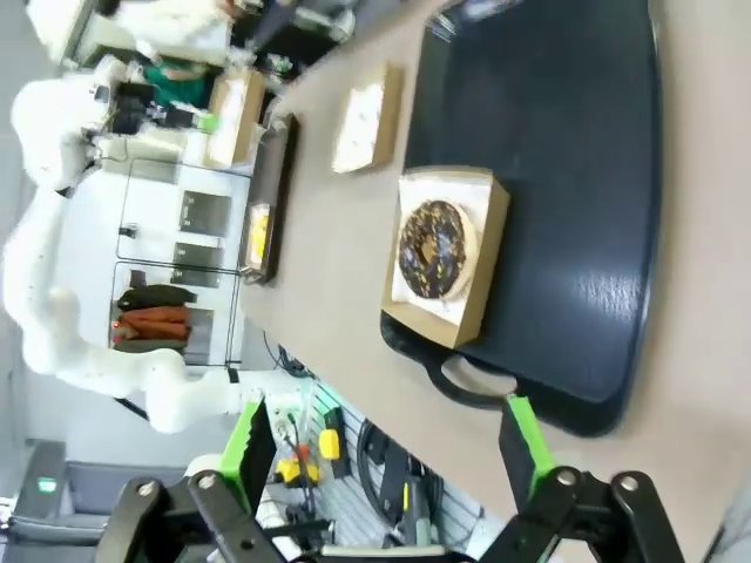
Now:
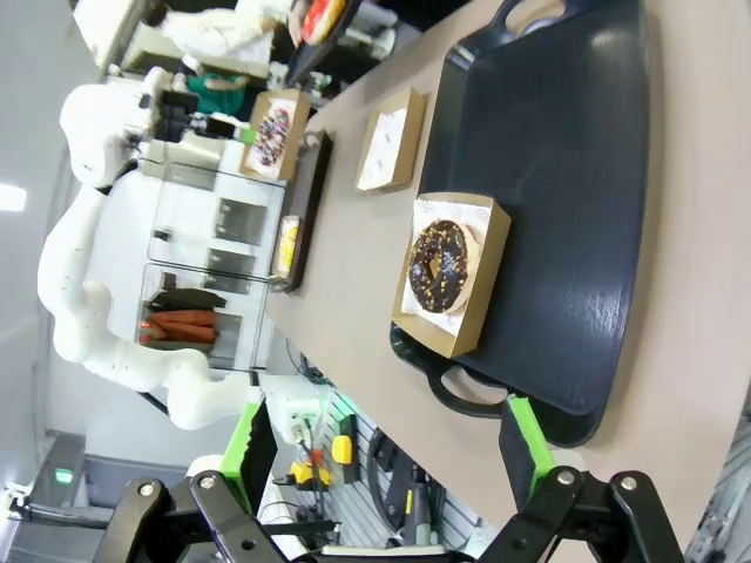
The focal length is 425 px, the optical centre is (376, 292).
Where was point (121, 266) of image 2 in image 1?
[88, 267]
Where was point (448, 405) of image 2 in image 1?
[450, 396]
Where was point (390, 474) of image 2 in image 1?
[382, 467]
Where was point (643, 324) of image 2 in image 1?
[664, 304]
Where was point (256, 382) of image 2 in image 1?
[235, 379]
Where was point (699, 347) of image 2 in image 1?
[726, 327]
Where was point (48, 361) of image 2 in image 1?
[23, 369]
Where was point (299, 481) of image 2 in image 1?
[287, 479]
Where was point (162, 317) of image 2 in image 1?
[133, 315]
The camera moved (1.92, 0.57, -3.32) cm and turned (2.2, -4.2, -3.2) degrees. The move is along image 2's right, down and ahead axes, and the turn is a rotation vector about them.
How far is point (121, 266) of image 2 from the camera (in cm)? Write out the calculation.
Match in image 1: (88, 267)
Lens distortion: too large to triangulate
Depth ≈ 387.9 cm
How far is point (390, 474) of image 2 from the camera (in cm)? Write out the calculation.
Match in image 1: (382, 467)
Lens distortion: too large to triangulate
Depth ≈ 75.9 cm
